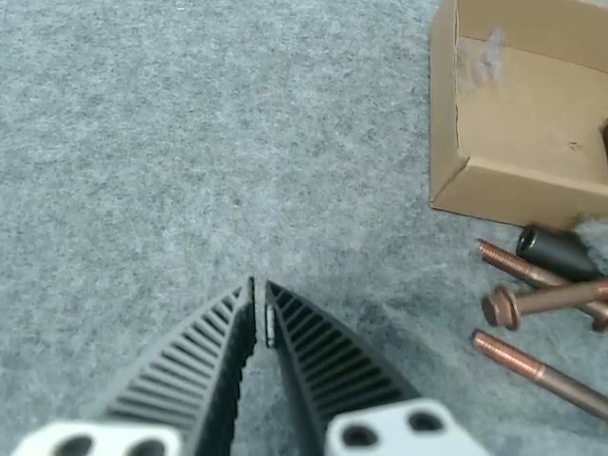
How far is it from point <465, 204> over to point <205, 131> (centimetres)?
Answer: Roughly 13.8 centimeters.
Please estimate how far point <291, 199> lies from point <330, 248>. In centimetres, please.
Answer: roughly 3.3 centimeters
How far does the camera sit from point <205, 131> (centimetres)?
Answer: Maybe 23.0 centimeters.
